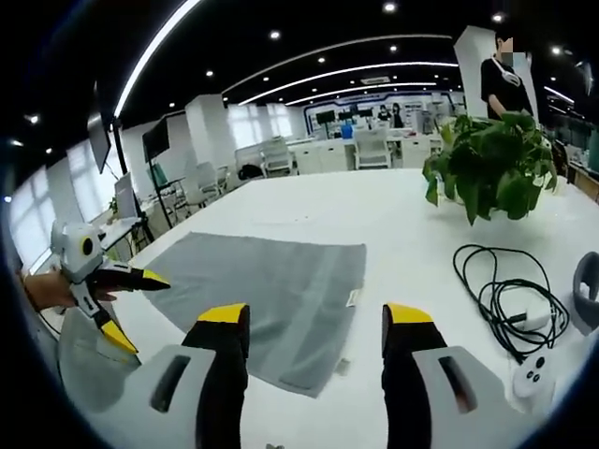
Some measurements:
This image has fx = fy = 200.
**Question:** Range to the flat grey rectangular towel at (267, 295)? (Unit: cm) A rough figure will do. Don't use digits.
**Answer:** thirty-six centimetres

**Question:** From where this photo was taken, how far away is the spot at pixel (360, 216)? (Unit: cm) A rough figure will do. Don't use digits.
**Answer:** fifty-eight centimetres

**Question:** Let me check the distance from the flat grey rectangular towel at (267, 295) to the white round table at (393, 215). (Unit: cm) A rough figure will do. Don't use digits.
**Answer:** forty-one centimetres

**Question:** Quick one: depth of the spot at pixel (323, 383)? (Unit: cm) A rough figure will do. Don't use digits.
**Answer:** nineteen centimetres

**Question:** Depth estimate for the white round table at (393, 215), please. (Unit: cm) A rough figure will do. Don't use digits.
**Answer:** fifty-five centimetres

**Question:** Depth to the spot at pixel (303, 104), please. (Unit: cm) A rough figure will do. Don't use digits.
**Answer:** five hundred eighty-seven centimetres

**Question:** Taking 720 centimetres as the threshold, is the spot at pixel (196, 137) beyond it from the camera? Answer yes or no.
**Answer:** no

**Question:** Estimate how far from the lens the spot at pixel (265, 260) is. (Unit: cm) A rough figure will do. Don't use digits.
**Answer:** forty-seven centimetres

